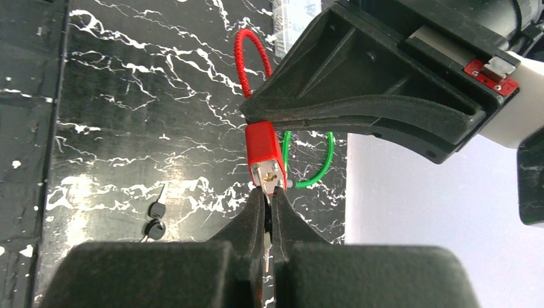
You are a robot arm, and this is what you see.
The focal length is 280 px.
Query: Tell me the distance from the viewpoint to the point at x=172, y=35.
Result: Roughly 42.8cm.
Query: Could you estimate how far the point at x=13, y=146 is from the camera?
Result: Roughly 29.3cm.
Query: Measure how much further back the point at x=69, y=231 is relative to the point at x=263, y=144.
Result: Roughly 17.1cm.
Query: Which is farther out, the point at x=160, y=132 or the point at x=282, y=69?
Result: The point at x=160, y=132.
